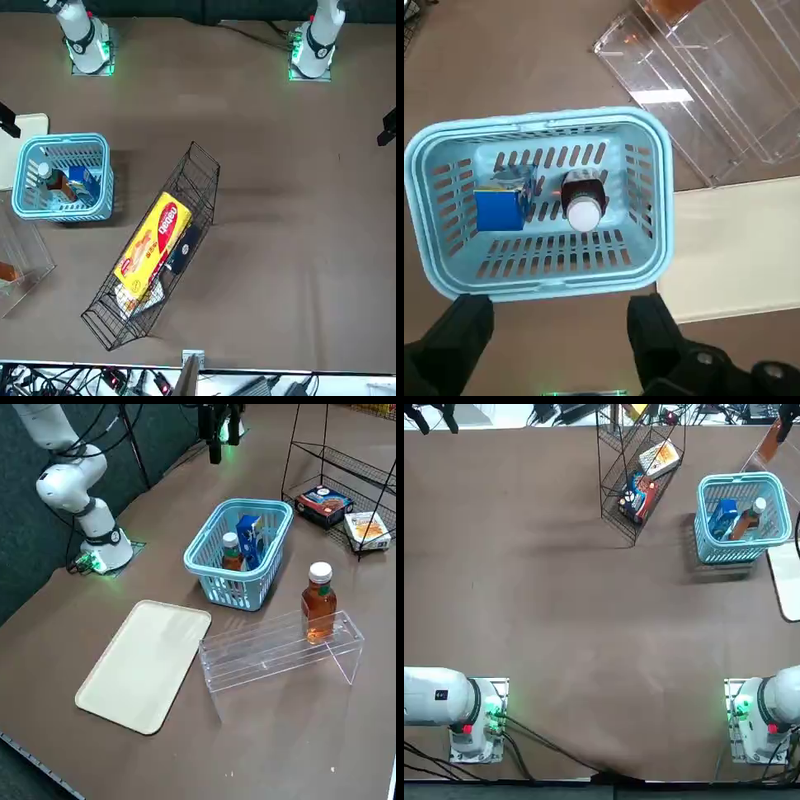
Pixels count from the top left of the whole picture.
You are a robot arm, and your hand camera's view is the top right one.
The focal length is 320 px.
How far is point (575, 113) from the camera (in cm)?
36.5
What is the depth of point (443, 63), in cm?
51.7
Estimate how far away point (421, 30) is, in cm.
50.6
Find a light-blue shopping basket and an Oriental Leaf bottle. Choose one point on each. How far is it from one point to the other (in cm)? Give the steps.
Light-blue shopping basket: pixel (537, 121), depth ≈ 37.4 cm
Oriental Leaf bottle: pixel (584, 202), depth ≈ 36.8 cm
Difference in the image plane ≈ 11.0 cm
Depth difference = 37.4 - 36.8 = 0.6 cm
Distance = sqrt(difference in the image plane^2 + depth difference^2) = sqrt(11.0^2 + 0.6^2) = 11.0 cm
